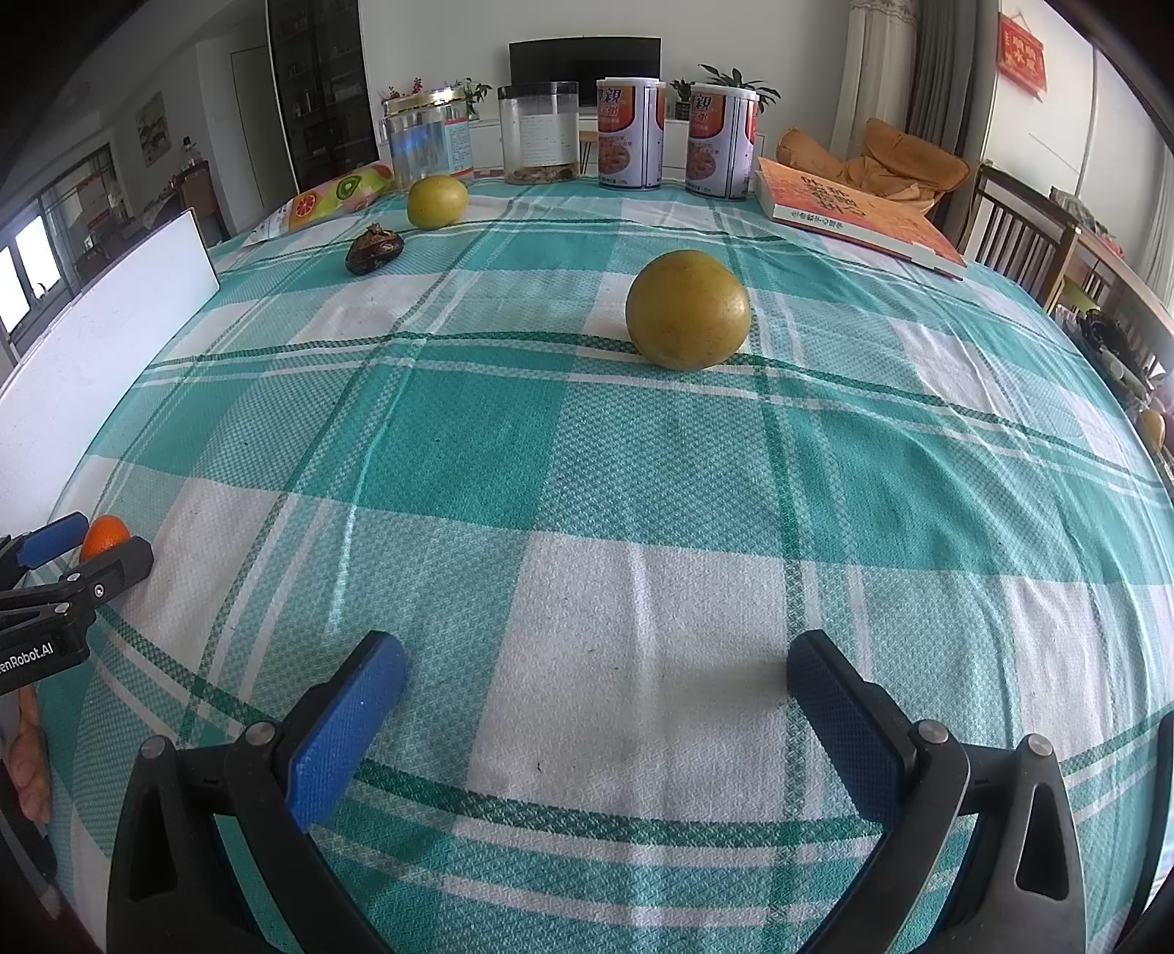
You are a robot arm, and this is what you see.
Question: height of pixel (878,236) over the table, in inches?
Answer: About 0.7 inches

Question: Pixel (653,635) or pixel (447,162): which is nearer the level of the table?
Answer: Pixel (653,635)

